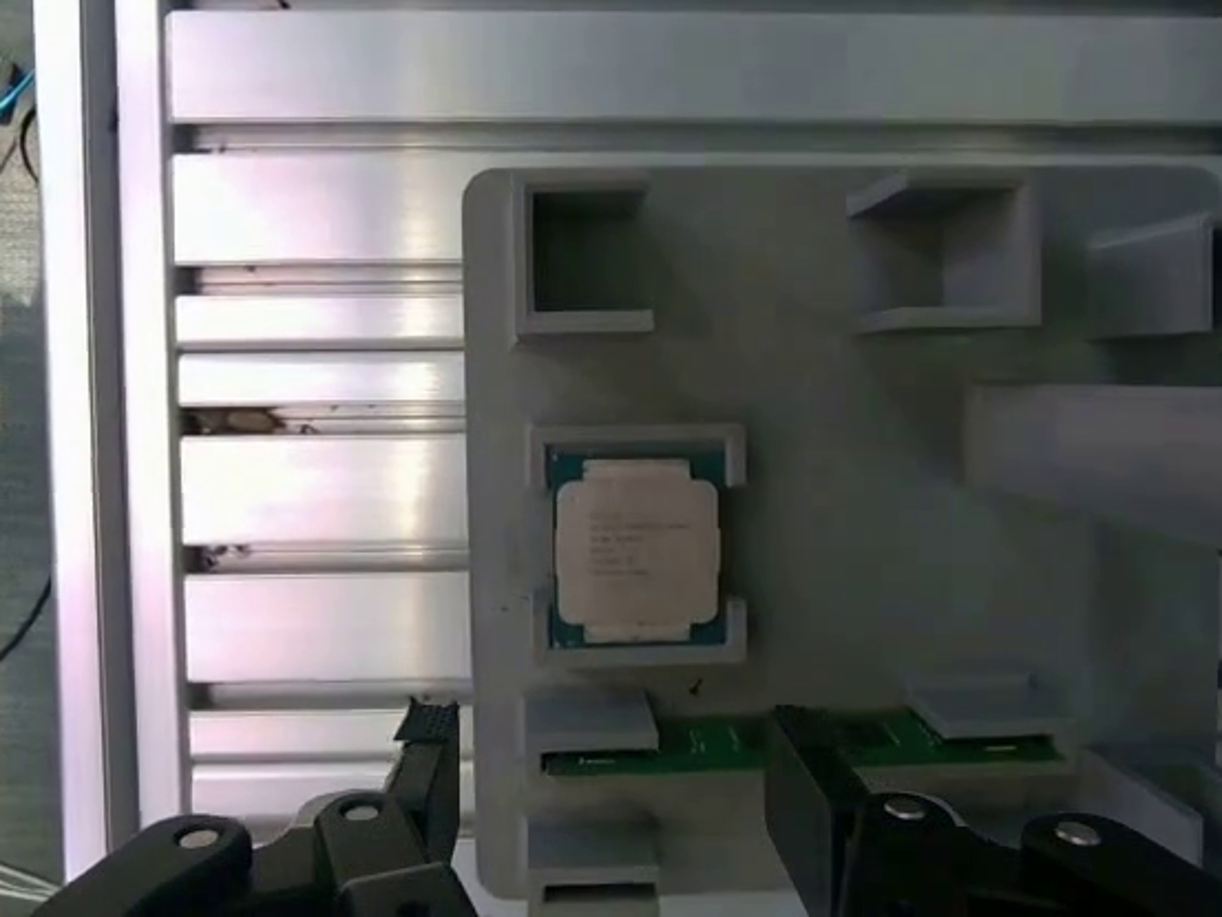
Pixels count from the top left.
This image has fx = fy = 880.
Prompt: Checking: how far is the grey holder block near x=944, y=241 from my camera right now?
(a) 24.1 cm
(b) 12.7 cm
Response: (a)

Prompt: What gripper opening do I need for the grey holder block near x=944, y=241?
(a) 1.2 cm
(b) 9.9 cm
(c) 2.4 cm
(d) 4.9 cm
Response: (d)

